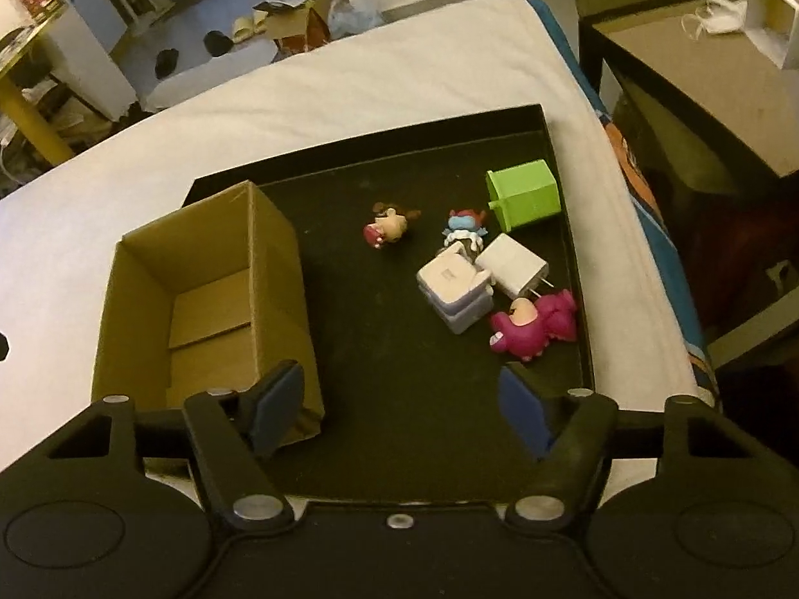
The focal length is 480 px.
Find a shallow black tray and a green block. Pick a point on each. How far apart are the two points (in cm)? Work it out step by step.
Shallow black tray: at (405, 409), depth ≈ 33.8 cm
Green block: at (526, 193), depth ≈ 35.9 cm
Offset across the image ≈ 18.4 cm
Depth offset = 35.9 - 33.8 = 2.1 cm
Straight-line distance = sqrt(offset across the image^2 + depth offset^2) = sqrt(18.4^2 + 2.1^2) = 18.5 cm
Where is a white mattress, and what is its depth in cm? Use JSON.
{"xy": [85, 215], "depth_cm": 65.1}
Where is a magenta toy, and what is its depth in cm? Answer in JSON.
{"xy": [538, 322], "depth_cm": 31.4}
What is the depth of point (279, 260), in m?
0.370
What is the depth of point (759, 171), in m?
0.330
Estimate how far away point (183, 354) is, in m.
0.415
